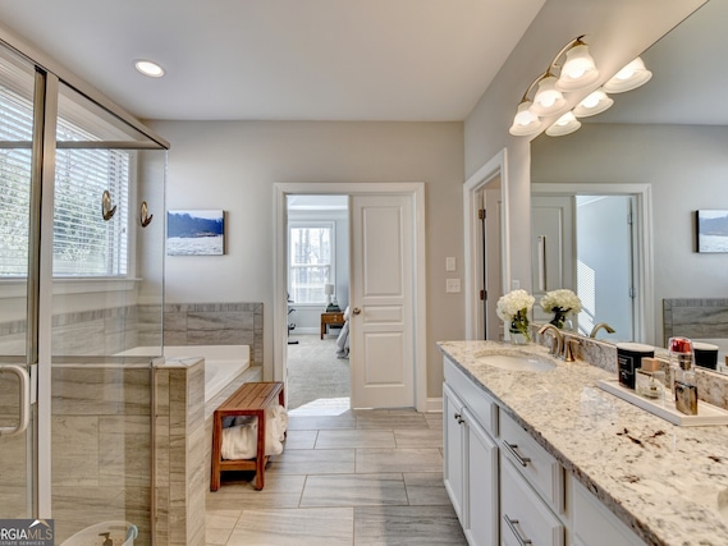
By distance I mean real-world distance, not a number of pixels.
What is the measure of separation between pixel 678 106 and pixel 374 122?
2432mm

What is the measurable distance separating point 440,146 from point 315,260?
4605mm

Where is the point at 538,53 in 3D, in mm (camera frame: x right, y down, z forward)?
(976, -1228, 1846)

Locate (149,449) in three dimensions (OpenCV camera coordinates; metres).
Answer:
(-0.94, 0.78, 1.56)

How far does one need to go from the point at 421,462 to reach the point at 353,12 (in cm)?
276

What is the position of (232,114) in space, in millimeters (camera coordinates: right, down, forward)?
(-1154, -1404, 3084)

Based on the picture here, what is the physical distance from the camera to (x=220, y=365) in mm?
3005

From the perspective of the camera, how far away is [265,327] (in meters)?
3.15

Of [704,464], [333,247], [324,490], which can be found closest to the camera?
[704,464]

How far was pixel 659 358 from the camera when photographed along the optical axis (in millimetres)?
1115

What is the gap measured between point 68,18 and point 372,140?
2097 millimetres

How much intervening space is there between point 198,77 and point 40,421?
2.31 meters

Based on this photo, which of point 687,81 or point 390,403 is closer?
point 687,81

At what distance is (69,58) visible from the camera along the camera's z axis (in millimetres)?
2368

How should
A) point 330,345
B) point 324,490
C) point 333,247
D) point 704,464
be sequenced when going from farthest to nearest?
point 333,247 > point 330,345 > point 324,490 > point 704,464

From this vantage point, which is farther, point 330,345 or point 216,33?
point 330,345

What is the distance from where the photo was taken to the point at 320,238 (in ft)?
24.0

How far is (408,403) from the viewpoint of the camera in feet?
10.6

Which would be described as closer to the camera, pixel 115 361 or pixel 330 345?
pixel 115 361

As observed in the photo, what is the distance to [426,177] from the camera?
10.4ft

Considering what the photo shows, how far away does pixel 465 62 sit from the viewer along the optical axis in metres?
2.28

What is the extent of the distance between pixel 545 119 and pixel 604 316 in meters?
1.07

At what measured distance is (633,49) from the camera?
124 centimetres
